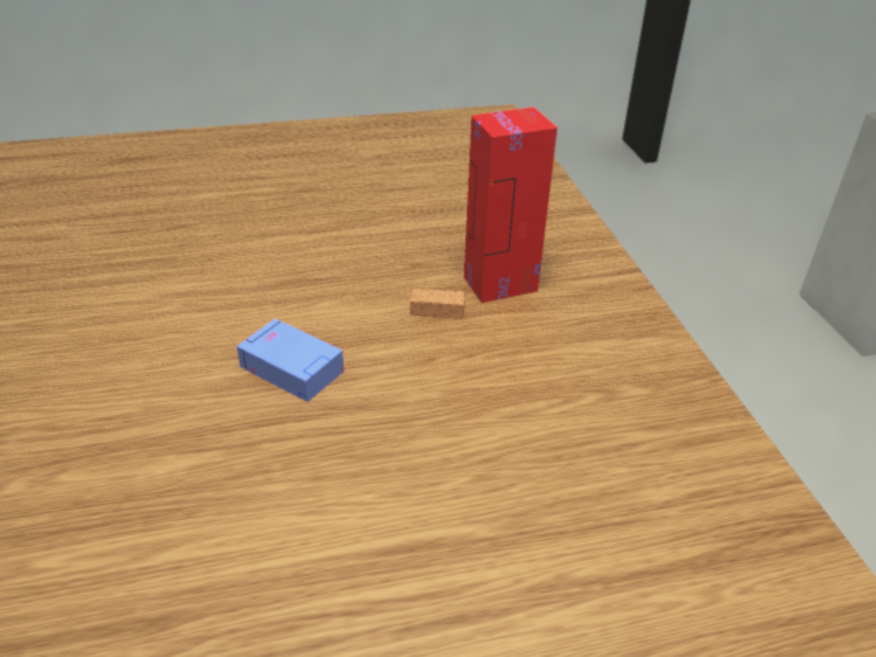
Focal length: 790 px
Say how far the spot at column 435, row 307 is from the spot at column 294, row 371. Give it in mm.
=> 164
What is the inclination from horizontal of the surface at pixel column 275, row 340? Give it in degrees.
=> 0
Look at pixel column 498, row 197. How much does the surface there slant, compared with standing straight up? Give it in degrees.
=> 0
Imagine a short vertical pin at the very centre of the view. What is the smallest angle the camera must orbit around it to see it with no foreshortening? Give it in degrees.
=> 38
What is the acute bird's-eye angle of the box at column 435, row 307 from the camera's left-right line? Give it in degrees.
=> 5
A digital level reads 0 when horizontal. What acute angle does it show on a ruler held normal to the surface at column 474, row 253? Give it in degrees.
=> 0
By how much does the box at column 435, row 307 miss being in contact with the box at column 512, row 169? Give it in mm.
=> 18
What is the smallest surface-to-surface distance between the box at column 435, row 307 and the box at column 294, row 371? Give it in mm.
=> 101
